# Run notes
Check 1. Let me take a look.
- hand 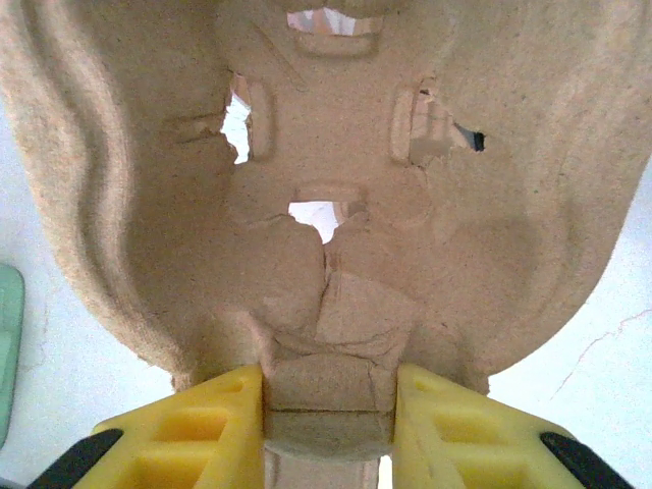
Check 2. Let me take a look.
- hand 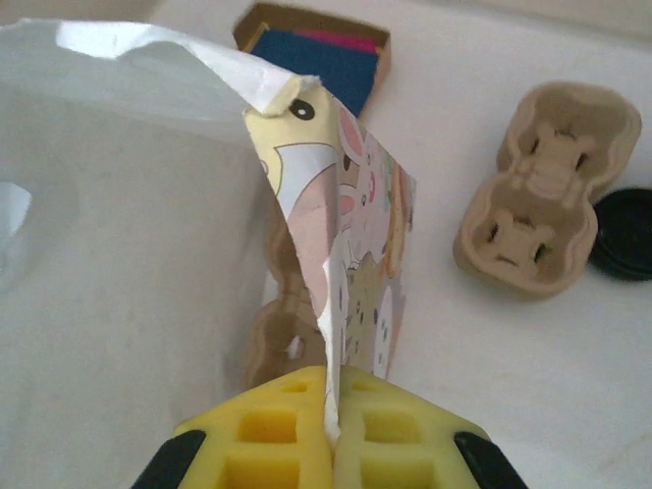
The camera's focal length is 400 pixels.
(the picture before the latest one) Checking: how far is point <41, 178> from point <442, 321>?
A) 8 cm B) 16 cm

A)

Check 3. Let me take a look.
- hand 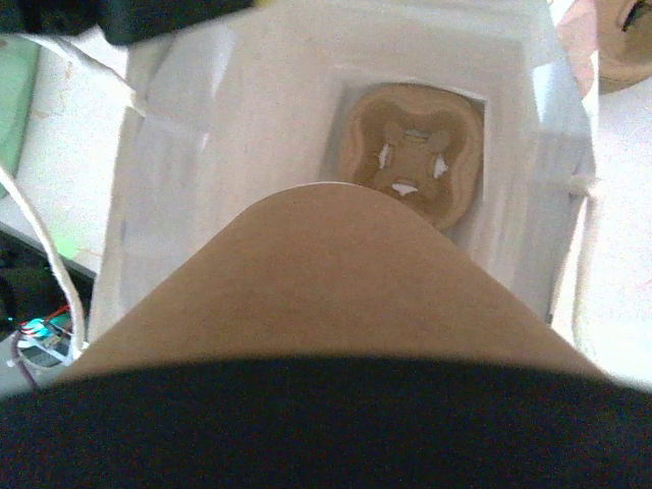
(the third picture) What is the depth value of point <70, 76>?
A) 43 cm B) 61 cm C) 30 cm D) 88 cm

A)

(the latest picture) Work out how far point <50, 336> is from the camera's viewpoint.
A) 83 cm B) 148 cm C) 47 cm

C)

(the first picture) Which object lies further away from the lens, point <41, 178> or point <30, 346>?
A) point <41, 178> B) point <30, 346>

B)

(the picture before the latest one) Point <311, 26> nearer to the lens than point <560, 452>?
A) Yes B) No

B)

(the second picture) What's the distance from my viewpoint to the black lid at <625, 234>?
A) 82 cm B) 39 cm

B)

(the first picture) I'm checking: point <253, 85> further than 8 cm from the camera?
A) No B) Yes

B)

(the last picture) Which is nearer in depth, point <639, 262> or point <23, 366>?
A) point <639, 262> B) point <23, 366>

A)

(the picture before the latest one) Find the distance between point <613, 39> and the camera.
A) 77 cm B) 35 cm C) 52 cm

C)

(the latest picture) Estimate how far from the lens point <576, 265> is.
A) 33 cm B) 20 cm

A)

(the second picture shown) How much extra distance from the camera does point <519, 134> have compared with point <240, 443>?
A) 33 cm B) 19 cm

A)

